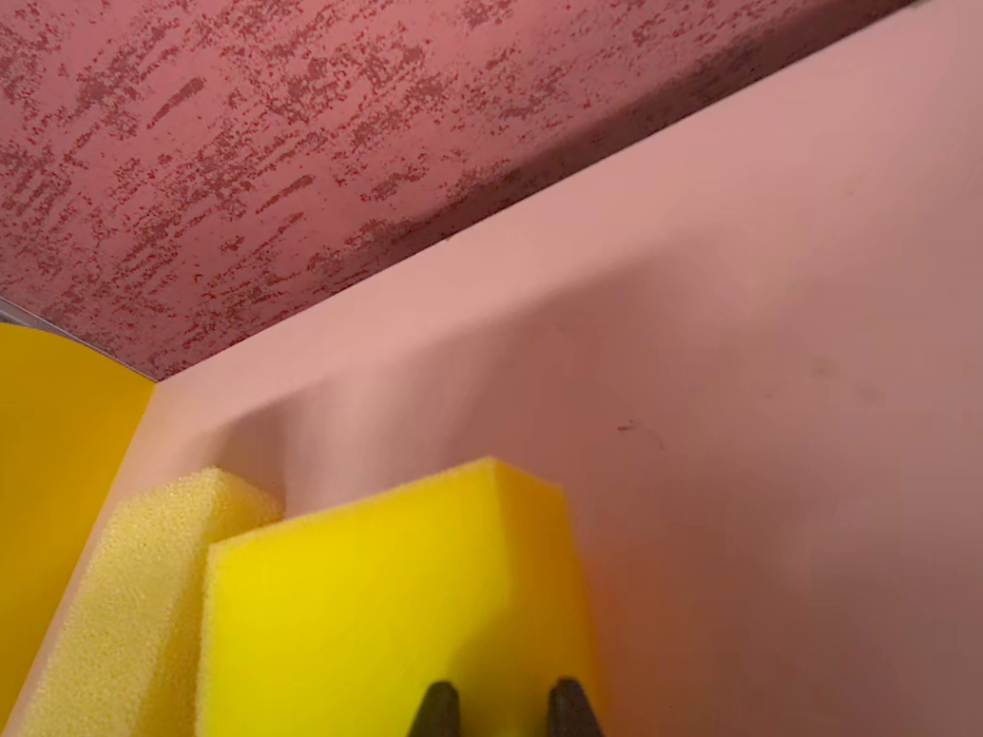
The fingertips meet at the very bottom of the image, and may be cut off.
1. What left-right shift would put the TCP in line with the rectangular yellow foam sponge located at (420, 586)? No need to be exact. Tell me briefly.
Around 0.01 m to the left.
